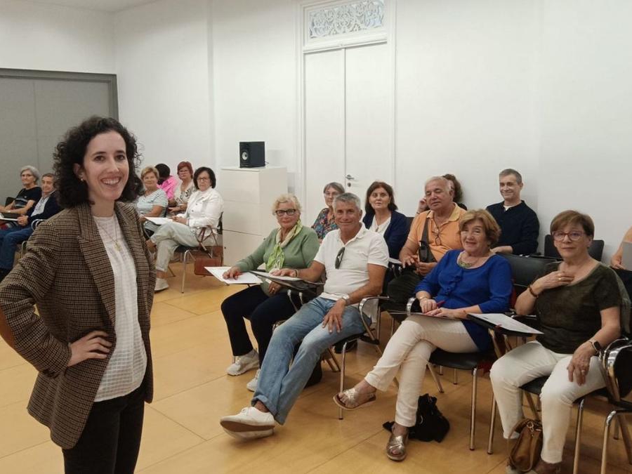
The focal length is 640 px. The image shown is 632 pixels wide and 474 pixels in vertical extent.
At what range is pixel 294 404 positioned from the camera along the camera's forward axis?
12.6ft

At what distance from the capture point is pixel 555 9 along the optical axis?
5036mm

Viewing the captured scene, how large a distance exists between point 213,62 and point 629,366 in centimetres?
682

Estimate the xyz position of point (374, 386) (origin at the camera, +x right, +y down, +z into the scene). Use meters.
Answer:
(0.31, 0.80, 3.43)

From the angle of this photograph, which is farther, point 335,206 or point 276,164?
point 276,164

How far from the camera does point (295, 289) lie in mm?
3983

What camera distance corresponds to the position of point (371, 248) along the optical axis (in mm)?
3980

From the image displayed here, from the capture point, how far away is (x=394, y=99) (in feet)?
21.1

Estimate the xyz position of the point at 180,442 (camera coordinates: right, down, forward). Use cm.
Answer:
(-73, 112, 342)

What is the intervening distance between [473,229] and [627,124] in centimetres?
203

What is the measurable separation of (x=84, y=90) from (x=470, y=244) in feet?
25.5

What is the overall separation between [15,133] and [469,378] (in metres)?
7.39

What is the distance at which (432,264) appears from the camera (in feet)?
14.9

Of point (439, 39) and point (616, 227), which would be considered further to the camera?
point (439, 39)

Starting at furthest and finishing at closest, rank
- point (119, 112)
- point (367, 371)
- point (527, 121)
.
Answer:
1. point (119, 112)
2. point (527, 121)
3. point (367, 371)

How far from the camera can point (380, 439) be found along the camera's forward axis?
11.3 ft

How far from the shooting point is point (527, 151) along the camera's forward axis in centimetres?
557

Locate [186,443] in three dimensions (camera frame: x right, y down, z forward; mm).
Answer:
(-701, 1117, 3412)

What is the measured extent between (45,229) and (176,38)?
7620 mm

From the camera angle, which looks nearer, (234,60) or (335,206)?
(335,206)

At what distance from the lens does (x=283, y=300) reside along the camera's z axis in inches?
166

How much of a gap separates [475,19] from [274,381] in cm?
392

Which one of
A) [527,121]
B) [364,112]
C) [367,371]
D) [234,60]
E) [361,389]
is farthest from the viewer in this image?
[234,60]
